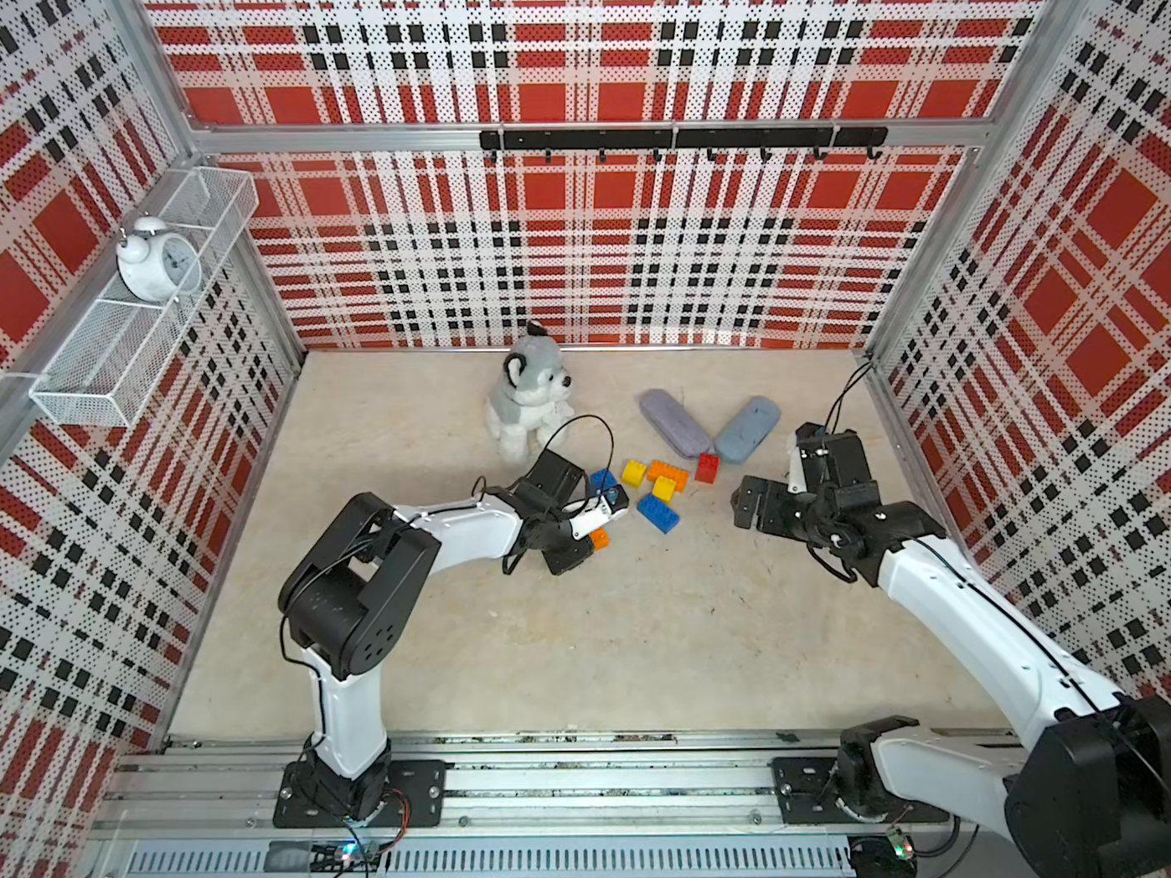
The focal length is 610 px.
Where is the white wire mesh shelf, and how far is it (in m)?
(105, 373), 0.695 m
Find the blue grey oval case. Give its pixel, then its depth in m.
(757, 416), 1.090 m
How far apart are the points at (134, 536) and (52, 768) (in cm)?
26.4
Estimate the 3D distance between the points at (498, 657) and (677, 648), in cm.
25.2
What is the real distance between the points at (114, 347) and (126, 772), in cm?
53.7
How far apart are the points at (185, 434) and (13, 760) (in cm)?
43.7
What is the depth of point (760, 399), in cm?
114.5
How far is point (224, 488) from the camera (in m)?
1.030
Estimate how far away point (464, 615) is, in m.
0.890
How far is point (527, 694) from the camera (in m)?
0.828
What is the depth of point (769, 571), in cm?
93.8
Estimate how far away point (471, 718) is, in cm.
80.5
